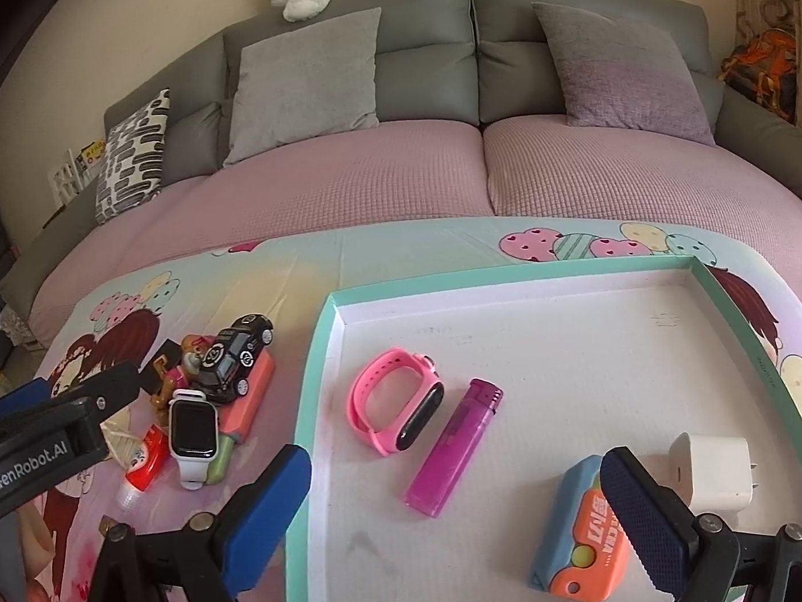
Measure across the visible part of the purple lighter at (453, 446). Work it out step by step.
Actual size ~ 1.9 cm
Opposite edges: (438, 438), (470, 456)
Apparent size = sqrt((470 - 438)**2 + (456 - 438)**2) = 37 px
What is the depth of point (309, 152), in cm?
57.0
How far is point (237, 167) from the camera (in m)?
0.61
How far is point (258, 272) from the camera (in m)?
0.31
